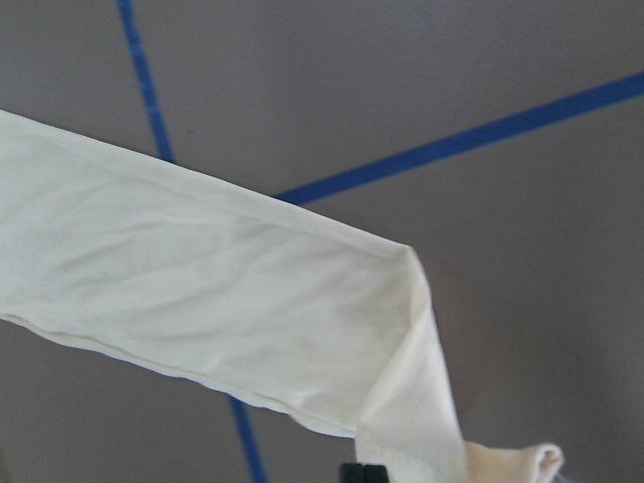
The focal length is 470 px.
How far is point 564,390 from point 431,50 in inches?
7.20

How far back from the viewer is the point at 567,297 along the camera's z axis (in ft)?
0.743

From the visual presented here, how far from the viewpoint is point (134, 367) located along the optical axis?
303 millimetres

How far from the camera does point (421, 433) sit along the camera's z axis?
0.637ft

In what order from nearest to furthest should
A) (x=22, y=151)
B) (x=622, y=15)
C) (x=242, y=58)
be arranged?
(x=622, y=15) → (x=242, y=58) → (x=22, y=151)

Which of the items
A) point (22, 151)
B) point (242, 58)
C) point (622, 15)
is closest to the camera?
point (622, 15)

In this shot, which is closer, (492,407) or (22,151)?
(492,407)

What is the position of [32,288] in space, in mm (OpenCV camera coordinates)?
(-202, 34, 322)

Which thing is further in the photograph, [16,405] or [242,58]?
[16,405]

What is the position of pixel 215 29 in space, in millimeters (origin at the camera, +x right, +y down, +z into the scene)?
(-63, -122, 271)

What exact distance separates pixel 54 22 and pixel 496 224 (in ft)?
0.998

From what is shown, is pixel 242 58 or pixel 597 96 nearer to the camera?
pixel 597 96

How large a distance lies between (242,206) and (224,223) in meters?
0.015

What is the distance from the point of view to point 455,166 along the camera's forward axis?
0.779 ft

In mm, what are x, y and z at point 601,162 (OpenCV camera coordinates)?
(131, -36, 218)

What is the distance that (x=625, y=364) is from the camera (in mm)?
221

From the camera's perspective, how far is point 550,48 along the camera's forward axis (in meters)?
0.221

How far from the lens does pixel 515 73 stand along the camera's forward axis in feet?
0.743

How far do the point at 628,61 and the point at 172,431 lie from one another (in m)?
0.324

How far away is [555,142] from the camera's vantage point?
223 mm

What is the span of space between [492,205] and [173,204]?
7.28 inches

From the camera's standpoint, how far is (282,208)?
26.6 cm

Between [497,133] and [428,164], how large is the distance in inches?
1.43
